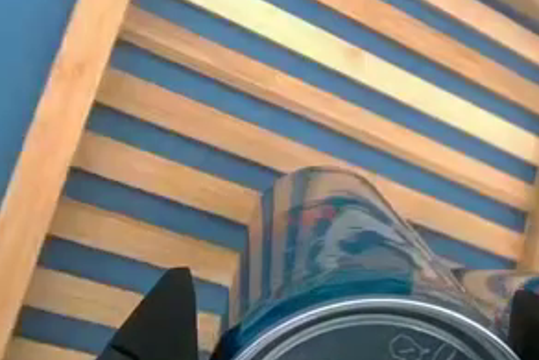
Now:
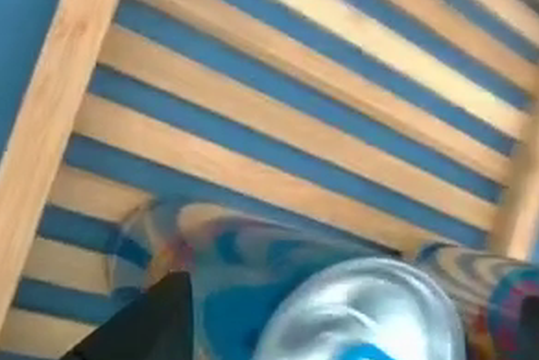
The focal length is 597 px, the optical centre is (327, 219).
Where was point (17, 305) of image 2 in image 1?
[19, 333]
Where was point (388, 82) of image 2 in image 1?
[392, 112]
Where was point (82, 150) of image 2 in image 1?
[83, 185]
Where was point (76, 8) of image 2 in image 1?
[74, 53]
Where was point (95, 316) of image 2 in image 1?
[100, 349]
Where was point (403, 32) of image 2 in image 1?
[403, 64]
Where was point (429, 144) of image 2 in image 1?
[441, 173]
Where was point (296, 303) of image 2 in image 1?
moved
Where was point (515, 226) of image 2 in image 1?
out of view
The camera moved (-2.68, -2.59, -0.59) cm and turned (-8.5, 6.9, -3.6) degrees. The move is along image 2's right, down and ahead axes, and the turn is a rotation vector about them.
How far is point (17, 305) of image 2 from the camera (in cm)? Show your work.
Same point in image 1: (19, 333)
Lens distortion: small
Without the rotation = (19, 333) rotated by (8.5, -6.9, 3.6) degrees = (-77, 225)
Parallax in x = -77 - 17 = -94 px
Pixels from centre = -77 - 327 = -404 px
Depth = (focal length * move right - pixels from centre * move ahead) / parallax = (597 * (-2.68) - (-404) * (-0.59)) / (-94) = (-1599.96 - 238.36) / (-94) = -1838.32 / (-94) = 19.6 cm
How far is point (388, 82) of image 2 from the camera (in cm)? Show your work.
Same point in image 1: (392, 112)
Lens distortion: small
Without the rotation = (392, 112) rotated by (8.5, -6.9, 3.6) degrees = (331, 21)
Parallax in y = 21 - 82 = -61 px
Pixels from centre = 21 - 219 = -198 px
Depth = (focal length * move down - pixels from centre * move ahead) / parallax = (597 * (-2.59) - (-198) * (-0.59)) / (-61) = (-1546.23 - 116.82) / (-61) = -1663.05 / (-61) = 27.3 cm
